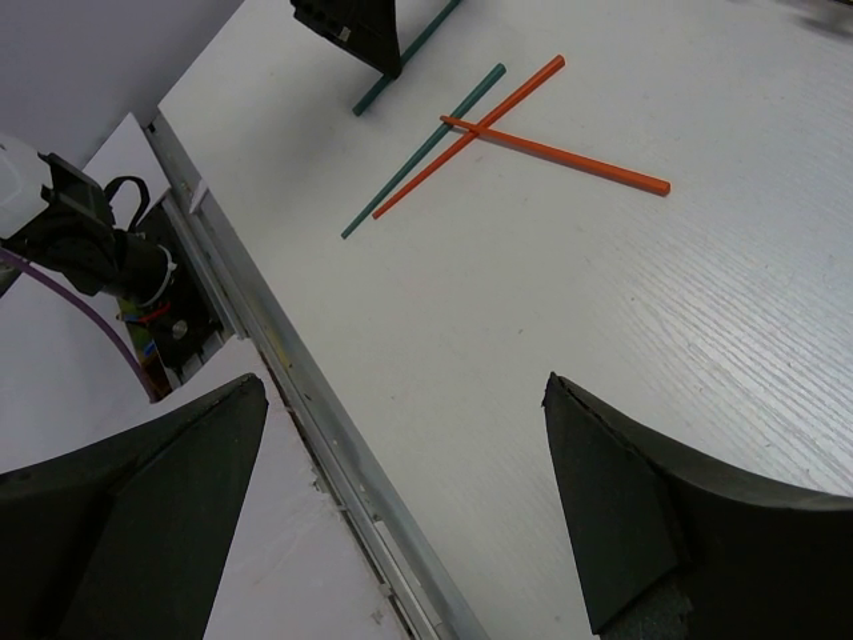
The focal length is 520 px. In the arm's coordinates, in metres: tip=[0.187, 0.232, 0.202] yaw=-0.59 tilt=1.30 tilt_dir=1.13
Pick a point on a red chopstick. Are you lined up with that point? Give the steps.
Red chopstick: at (557, 63)
Where the gripper would land if lowered straight down: (562, 462)
Offset right in the picture: about 0.026 m
Offset up in the picture: about 0.285 m
Picture right, in the arm's axes = (cos(yaw), sin(yaw)) = (cos(-0.59), sin(-0.59)) = (0.831, -0.556)
Picture up, in the arm's axes = (-sin(yaw), cos(yaw)) = (0.556, 0.831)
Move = offset right * picture right + offset up * picture up = 0.026 * (0.831, -0.556) + 0.285 * (0.556, 0.831) = (0.180, 0.222) m
Goal = tip + move = (0.187, 0.232) + (0.180, 0.222) = (0.367, 0.454) m
Distance to move = sqrt(0.180^2 + 0.222^2) = 0.286 m
Lined up (within 0.02 m)? 0.286 >= 0.02, so no
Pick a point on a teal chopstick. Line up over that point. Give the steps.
Teal chopstick: at (487, 83)
Where the gripper would land if lowered straight down: (562, 462)
Offset right in the picture: about -0.030 m
Offset up in the picture: about 0.291 m
Picture right, in the arm's axes = (cos(yaw), sin(yaw)) = (cos(-0.59), sin(-0.59)) = (0.831, -0.556)
Picture up, in the arm's axes = (-sin(yaw), cos(yaw)) = (0.556, 0.831)
Move = offset right * picture right + offset up * picture up = -0.030 * (0.831, -0.556) + 0.291 * (0.556, 0.831) = (0.137, 0.259) m
Goal = tip + move = (0.187, 0.232) + (0.137, 0.259) = (0.324, 0.491) m
Distance to move = sqrt(0.137^2 + 0.259^2) = 0.293 m
Lined up before moving (within 0.02 m)? 0.293 >= 0.02, so no
